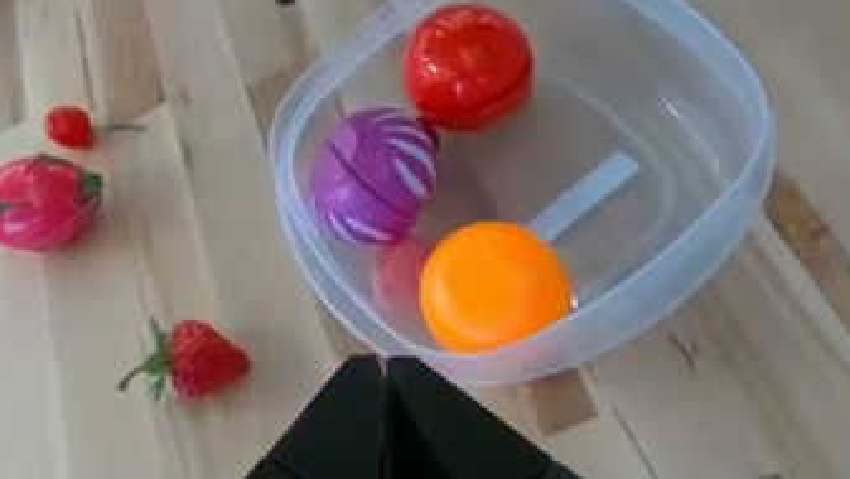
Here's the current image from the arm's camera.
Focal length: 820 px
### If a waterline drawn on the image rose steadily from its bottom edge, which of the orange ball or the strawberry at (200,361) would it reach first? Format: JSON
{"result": "the strawberry"}

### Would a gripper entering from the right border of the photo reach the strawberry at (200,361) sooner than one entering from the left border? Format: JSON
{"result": "no"}

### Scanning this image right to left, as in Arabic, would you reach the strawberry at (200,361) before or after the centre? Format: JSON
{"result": "after"}

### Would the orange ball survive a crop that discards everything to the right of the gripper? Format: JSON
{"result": "no"}

